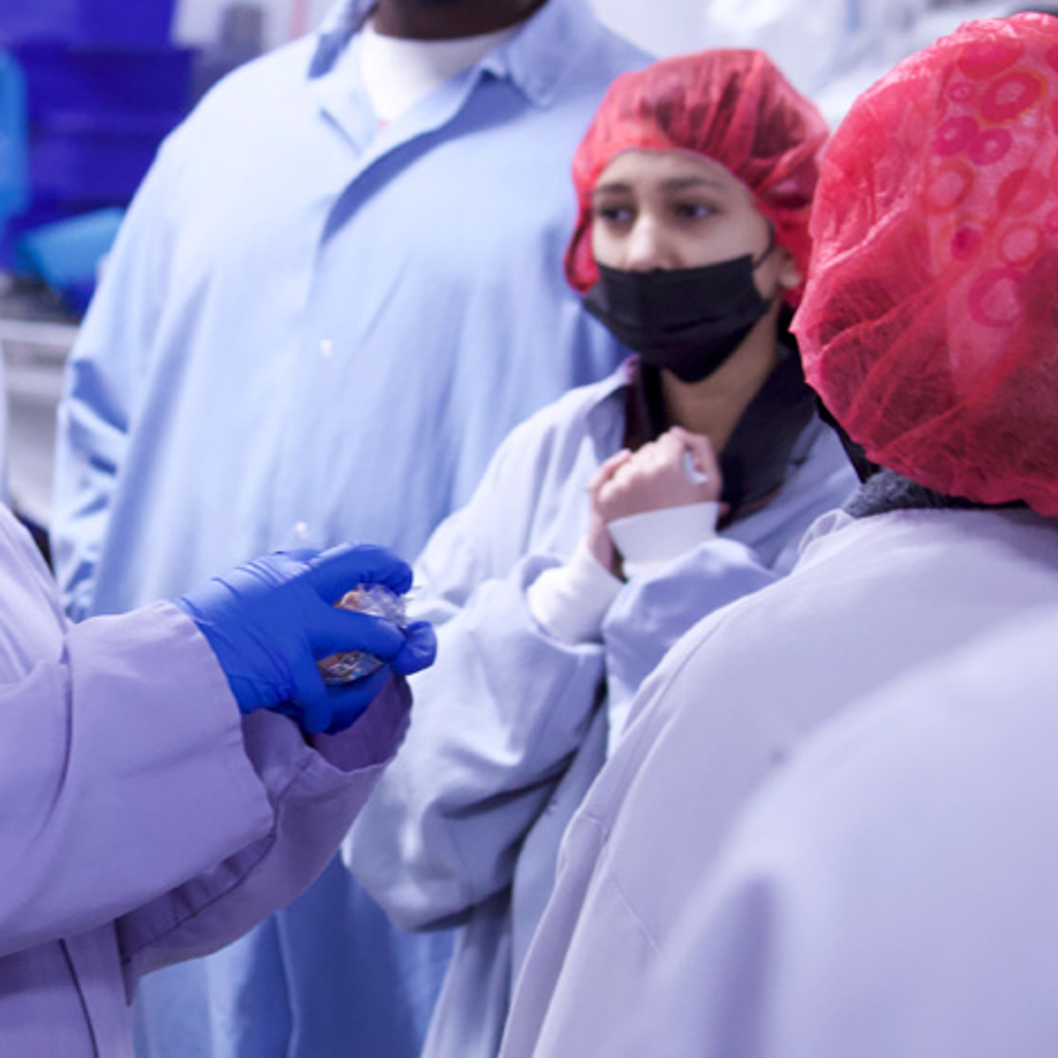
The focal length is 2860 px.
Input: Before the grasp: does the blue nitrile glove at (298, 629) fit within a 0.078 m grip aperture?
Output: no
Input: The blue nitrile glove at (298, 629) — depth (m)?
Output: 1.43 m
